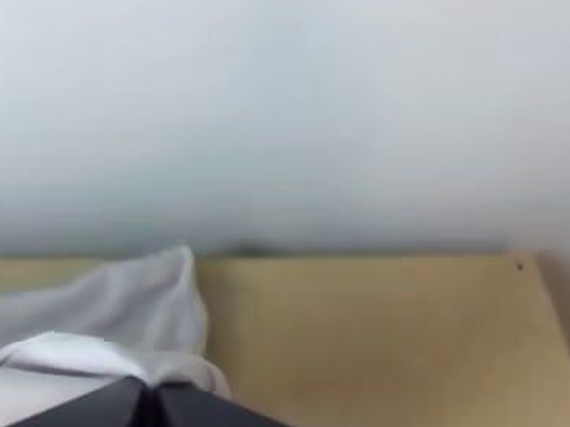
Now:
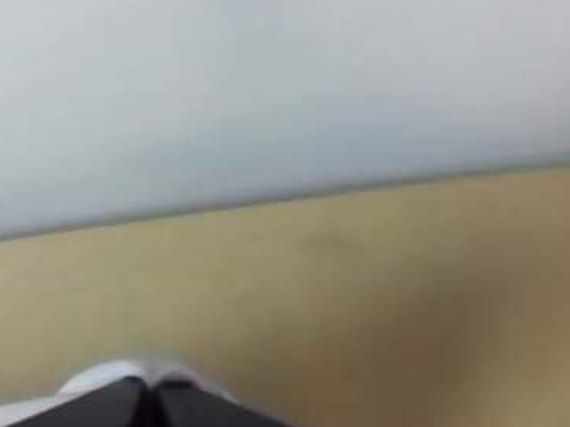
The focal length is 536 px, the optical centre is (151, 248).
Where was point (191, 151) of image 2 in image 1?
[162, 217]
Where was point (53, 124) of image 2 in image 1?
[72, 190]
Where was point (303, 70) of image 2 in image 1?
[240, 177]
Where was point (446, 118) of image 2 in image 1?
[341, 214]
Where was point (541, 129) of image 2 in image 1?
[418, 225]
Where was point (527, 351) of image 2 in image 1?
[353, 376]
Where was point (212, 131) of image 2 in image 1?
[176, 207]
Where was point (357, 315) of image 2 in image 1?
[248, 339]
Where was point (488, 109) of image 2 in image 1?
[374, 210]
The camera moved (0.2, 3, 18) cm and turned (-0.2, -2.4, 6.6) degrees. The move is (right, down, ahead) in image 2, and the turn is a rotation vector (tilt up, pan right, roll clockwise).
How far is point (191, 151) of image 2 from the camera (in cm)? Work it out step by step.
Same point in image 1: (162, 217)
Lens distortion: small
With the camera's turn undone = (162, 217) rotated by (0.2, 2.4, -6.6) degrees = (181, 213)
Disparity in y = 213 - 151 = 62 px
Pixels from centre = 213 - 248 = -35 px
Depth = (focal length * move down - pixels from centre * move ahead) / disparity = (536 * 3 - (-35) * 18) / 62 = (1608 - (-630)) / 62 = 2238 / 62 = 36.1 cm
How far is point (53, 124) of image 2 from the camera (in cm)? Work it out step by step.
Same point in image 1: (72, 190)
Lens distortion: small
With the camera's turn undone = (72, 190) rotated by (0.2, 2.4, -6.6) degrees = (89, 197)
Disparity in y = 197 - 124 = 73 px
Pixels from centre = 197 - 248 = -51 px
Depth = (focal length * move down - pixels from centre * move ahead) / disparity = (536 * 3 - (-51) * 18) / 73 = (1608 - (-918)) / 73 = 2526 / 73 = 34.6 cm
